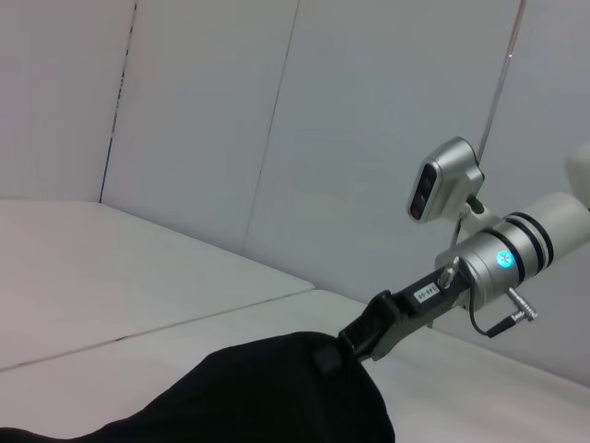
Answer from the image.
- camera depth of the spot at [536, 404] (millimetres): 672
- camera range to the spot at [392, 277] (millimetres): 921
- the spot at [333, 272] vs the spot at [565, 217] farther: spot at [333, 272]
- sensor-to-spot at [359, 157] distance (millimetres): 936
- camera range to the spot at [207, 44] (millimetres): 1072
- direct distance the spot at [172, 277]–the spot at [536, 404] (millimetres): 507
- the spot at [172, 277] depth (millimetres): 825
